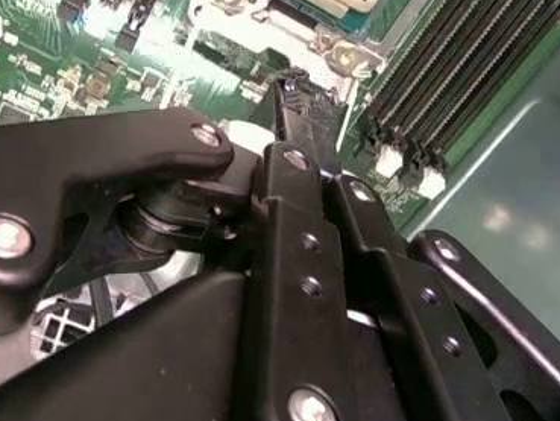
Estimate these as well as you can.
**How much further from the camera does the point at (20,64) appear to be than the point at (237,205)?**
around 3.7 in

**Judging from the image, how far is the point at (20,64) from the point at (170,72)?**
around 2.2 in

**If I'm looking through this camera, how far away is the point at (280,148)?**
around 5.1 in

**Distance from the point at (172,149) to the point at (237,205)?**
around 0.7 in

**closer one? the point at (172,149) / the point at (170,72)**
the point at (172,149)

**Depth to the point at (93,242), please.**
around 4.1 in

